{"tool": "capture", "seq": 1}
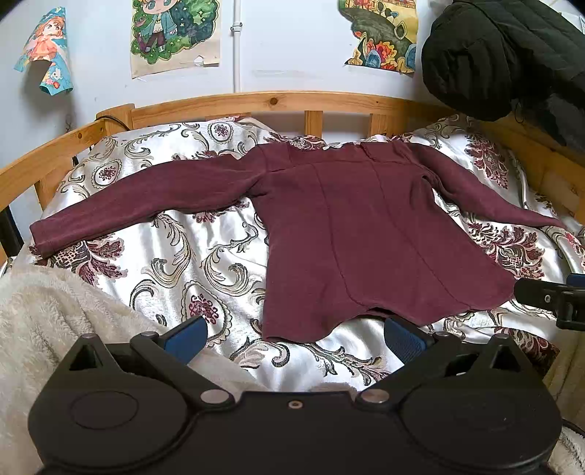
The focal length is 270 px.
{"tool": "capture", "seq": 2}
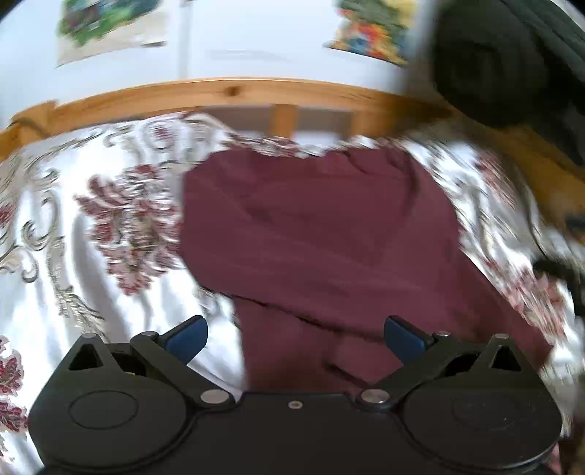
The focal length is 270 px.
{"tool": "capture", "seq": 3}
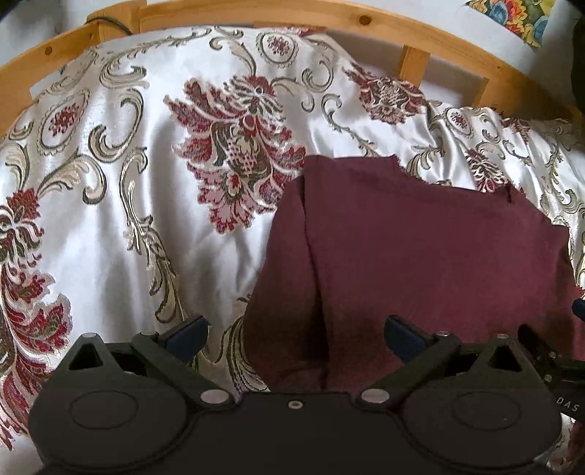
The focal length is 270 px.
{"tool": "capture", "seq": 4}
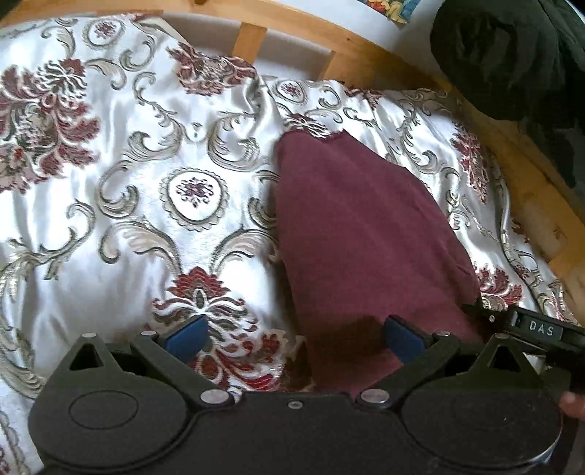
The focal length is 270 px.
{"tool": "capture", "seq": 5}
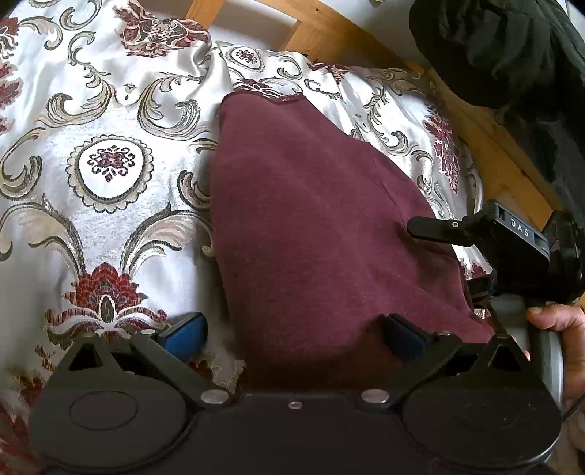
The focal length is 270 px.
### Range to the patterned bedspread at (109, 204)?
About 139 millimetres

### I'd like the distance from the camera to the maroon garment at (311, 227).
About 159 millimetres

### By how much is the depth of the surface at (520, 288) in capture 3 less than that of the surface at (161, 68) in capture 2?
179 millimetres

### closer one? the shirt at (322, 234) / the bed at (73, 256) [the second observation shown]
The bed

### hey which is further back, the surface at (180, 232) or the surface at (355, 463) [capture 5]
The surface at (180, 232)

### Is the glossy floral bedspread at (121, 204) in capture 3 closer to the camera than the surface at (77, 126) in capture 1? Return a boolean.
True

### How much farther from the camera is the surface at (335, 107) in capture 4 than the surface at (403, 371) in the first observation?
354 millimetres

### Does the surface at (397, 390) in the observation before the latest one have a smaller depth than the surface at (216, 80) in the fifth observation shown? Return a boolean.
True

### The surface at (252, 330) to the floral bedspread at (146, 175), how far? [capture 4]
About 171 millimetres

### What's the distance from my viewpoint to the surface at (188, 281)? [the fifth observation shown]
About 153 millimetres

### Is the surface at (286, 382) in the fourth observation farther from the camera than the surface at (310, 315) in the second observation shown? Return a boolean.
False

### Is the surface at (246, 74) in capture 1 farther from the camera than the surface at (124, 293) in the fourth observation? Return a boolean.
True

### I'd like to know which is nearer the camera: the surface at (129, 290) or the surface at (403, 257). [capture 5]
The surface at (129, 290)

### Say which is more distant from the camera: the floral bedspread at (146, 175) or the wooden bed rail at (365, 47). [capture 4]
The wooden bed rail

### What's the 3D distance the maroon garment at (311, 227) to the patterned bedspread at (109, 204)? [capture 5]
About 127 millimetres

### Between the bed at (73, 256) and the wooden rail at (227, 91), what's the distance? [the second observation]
About 407 millimetres

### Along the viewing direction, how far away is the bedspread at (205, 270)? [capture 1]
About 356 millimetres

